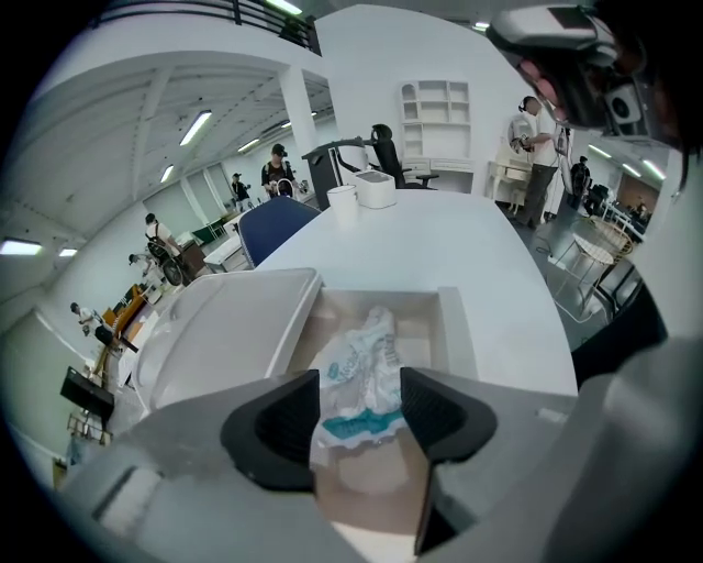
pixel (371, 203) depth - 0.50m
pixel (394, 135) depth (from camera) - 1.92m
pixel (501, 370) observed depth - 0.13m
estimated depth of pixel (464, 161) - 1.59m
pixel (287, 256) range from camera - 0.37m
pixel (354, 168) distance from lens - 1.58m
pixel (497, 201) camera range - 2.06m
